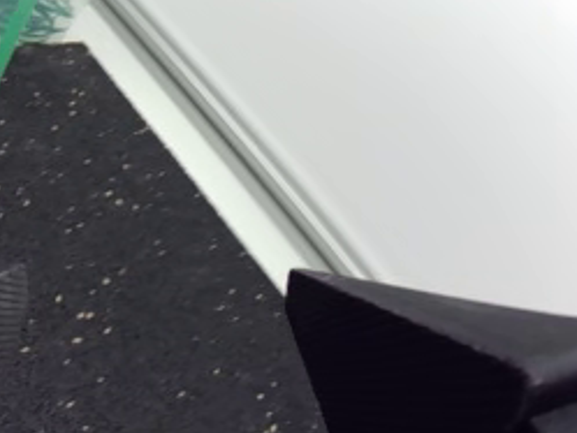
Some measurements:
[INFO] the point at (397, 130)–the point at (89, 283) distance (m): 0.34
[INFO] farther object (the point at (89, 283) | the point at (395, 21)): point at (395, 21)
[INFO] which farther the point at (172, 406) or the point at (571, 137): point at (571, 137)
[INFO] farther one between the point at (337, 350) and the point at (462, 246): point at (462, 246)
